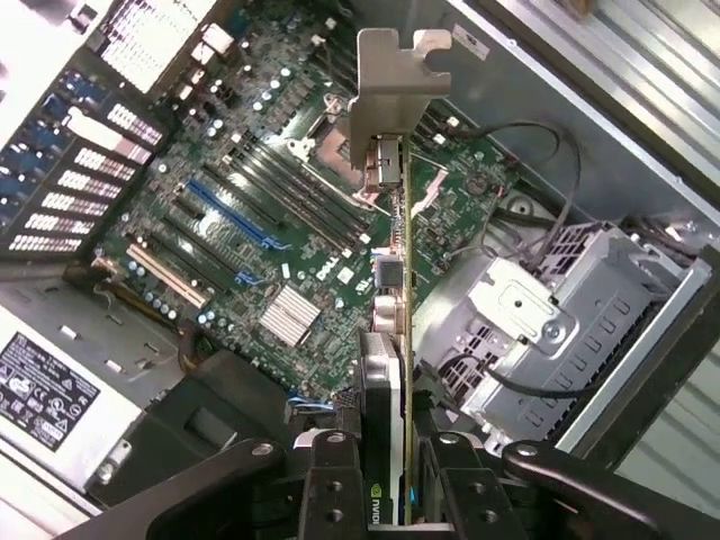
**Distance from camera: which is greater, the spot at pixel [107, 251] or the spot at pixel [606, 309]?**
spot at pixel [107, 251]

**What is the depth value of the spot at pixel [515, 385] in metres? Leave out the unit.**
0.342

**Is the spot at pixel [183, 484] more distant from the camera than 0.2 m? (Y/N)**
N

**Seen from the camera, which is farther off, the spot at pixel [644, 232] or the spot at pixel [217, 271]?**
spot at pixel [217, 271]

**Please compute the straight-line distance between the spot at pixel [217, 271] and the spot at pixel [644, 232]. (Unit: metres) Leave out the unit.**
0.371

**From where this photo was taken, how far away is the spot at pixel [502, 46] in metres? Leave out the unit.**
0.280

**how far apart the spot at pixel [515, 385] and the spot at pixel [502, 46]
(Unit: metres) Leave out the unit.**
0.241

